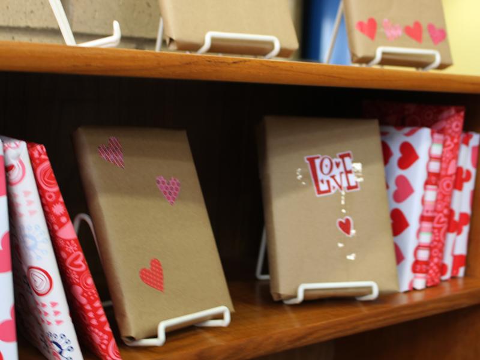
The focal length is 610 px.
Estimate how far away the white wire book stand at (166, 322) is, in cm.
83.4
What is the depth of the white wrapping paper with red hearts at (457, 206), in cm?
116.1
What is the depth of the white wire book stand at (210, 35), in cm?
87.3
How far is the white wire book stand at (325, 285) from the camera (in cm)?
99.5
